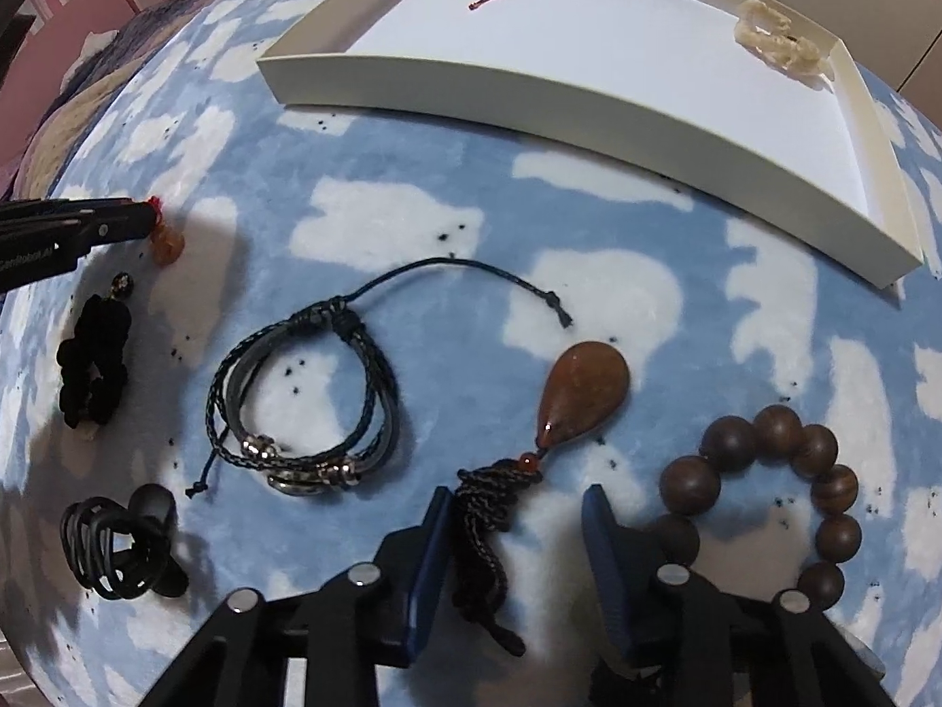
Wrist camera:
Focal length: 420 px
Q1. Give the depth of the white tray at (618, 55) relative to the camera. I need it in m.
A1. Roughly 0.171 meters.

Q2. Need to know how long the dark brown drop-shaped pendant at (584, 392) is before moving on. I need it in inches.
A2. Roughly 1.4 inches.

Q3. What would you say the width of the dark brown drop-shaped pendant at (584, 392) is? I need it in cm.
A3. Roughly 2.2 centimeters.

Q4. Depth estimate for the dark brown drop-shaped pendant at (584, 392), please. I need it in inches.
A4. Roughly 4.9 inches.

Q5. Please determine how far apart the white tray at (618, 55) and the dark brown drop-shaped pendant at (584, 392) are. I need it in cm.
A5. Roughly 19.2 centimeters.

